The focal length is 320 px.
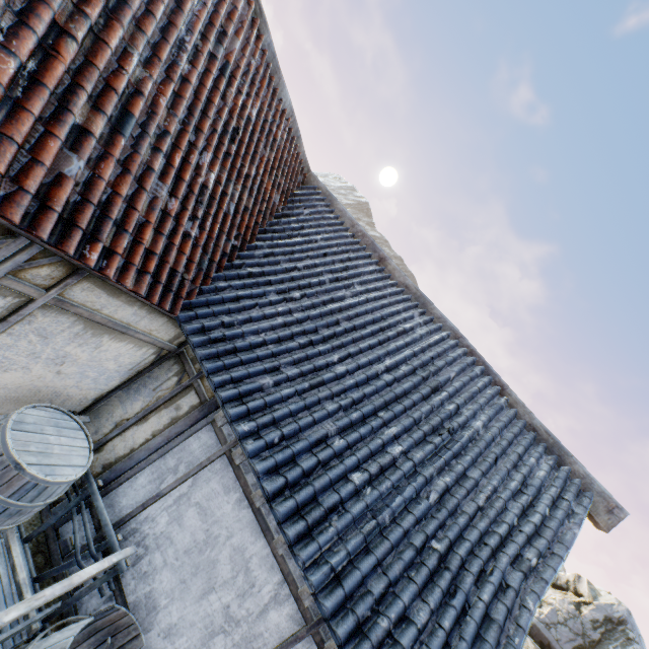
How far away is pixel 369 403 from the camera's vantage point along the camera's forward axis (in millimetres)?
3959

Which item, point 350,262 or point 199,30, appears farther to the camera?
point 350,262

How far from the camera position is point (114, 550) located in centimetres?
349

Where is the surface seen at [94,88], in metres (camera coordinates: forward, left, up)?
(2.44, 1.73, 1.78)

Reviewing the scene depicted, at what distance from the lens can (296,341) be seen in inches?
162

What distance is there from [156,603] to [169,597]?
162mm

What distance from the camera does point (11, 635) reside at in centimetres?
292

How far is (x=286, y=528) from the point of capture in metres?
2.74

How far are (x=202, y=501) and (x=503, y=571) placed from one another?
3289 mm

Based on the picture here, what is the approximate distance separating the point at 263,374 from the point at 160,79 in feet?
9.94

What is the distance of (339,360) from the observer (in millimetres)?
4180

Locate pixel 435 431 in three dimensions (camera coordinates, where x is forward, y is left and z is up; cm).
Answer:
(408, -140, -134)

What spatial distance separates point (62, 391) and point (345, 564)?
364cm

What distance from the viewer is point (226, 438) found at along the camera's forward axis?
3.97 meters

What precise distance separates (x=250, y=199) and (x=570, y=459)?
5918 mm

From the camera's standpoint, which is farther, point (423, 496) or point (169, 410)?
point (169, 410)

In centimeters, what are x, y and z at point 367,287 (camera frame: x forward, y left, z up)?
(537, -71, 61)

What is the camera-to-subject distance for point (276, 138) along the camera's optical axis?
5.43 metres

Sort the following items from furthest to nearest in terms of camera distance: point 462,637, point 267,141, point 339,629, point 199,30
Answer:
point 267,141
point 199,30
point 462,637
point 339,629

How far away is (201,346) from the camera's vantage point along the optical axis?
353 centimetres

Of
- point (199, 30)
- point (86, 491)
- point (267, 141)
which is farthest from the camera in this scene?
point (267, 141)

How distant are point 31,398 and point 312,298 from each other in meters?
3.51
